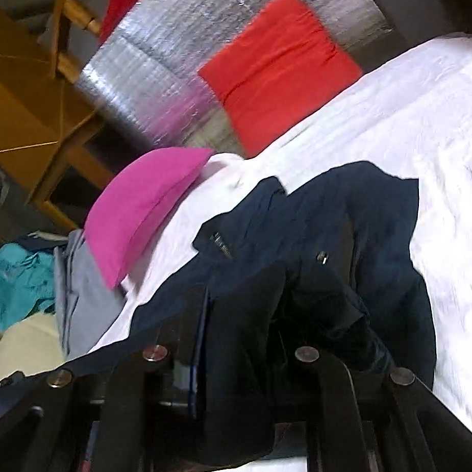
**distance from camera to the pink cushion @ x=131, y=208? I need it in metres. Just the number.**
0.711

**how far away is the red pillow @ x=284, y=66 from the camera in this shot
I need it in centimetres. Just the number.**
78.2

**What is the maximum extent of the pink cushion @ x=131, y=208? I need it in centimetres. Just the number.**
34.8

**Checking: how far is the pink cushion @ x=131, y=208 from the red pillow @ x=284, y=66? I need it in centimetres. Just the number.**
54.8

